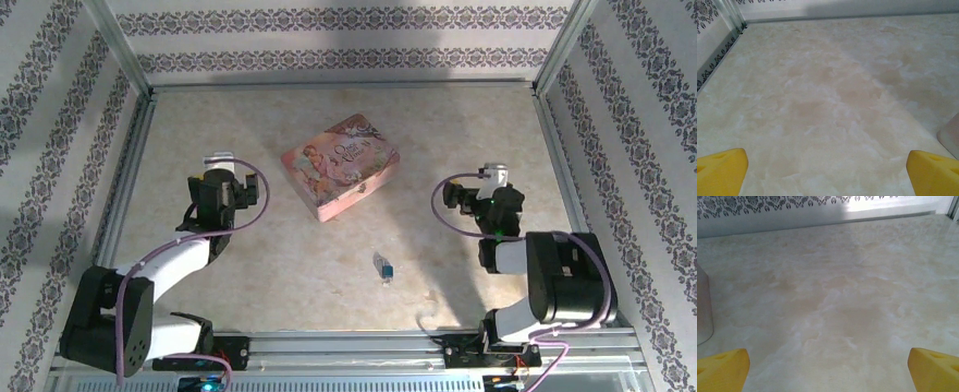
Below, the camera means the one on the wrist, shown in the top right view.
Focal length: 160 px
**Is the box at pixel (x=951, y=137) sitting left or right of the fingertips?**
Right

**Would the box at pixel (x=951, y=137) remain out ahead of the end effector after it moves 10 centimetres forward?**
No

